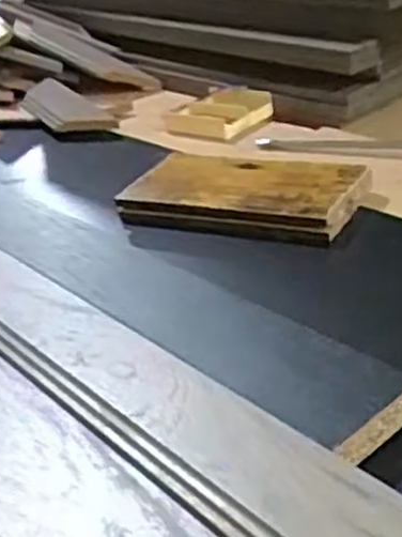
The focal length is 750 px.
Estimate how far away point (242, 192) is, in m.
0.480
